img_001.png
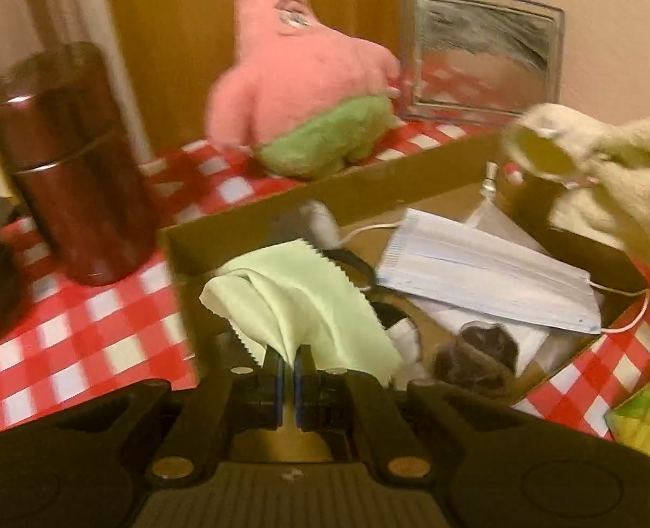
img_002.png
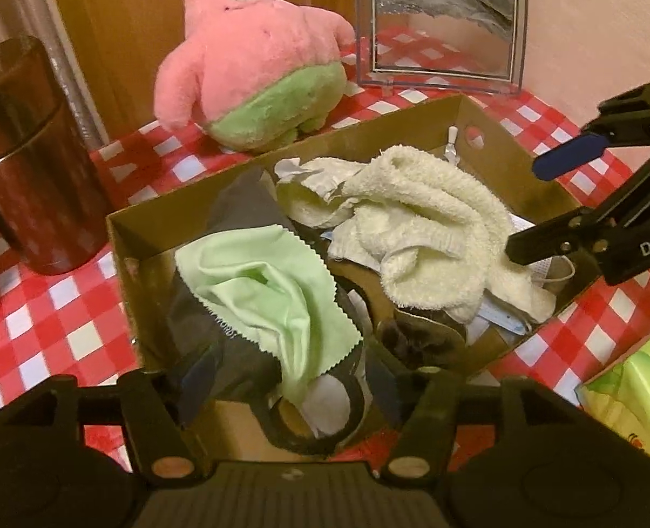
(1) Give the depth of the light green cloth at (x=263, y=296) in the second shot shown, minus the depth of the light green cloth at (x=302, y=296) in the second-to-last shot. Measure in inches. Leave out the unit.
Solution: 2.3
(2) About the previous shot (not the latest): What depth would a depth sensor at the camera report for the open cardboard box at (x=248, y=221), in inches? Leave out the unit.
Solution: 12.1
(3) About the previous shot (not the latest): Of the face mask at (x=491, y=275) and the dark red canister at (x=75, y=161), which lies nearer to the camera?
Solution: dark red canister
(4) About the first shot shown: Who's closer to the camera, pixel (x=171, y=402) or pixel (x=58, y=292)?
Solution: pixel (x=171, y=402)
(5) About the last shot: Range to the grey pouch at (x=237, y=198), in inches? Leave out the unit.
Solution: 9.5
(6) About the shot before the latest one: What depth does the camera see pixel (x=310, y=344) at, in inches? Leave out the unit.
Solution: 5.8
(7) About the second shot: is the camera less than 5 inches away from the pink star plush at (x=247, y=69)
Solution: No
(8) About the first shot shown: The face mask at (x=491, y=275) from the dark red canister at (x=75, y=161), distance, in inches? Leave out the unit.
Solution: 12.6
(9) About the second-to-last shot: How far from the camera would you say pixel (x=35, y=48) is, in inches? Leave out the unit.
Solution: 31.0
